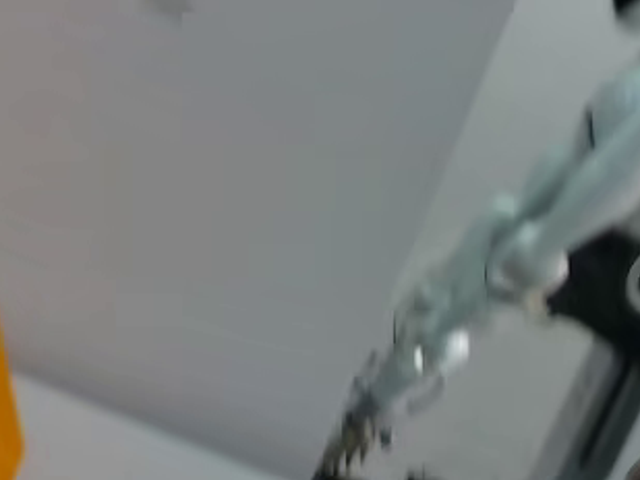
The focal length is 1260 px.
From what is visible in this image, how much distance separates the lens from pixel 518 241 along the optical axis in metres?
1.90

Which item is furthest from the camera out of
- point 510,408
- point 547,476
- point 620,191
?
point 510,408

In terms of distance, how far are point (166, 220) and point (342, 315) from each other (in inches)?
5.12

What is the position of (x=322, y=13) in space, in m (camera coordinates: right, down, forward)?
(0.001, -0.141, 0.784)

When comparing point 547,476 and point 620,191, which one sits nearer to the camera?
point 620,191

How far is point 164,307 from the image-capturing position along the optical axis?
0.82 meters

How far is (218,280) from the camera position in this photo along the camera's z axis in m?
0.81

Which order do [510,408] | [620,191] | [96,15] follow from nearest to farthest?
[96,15] → [620,191] → [510,408]

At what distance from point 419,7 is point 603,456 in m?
1.43

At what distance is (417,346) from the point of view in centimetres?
197.7

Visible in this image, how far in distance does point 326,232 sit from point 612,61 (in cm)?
186.1

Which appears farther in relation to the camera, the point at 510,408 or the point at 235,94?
the point at 510,408

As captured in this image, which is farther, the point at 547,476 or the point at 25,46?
the point at 547,476

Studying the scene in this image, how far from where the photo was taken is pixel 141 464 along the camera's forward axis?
28.50 inches

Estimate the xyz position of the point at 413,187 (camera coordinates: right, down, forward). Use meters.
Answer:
(0.060, -0.034, 0.805)

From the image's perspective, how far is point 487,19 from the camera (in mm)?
785

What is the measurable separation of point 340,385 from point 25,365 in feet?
0.68

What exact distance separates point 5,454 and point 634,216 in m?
1.65

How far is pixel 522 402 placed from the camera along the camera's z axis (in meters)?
2.72

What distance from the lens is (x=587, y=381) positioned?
83.49 inches

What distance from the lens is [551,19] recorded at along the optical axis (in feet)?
8.29

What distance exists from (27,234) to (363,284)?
218mm

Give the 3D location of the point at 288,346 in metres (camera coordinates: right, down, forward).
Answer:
(-0.020, 0.070, 0.824)
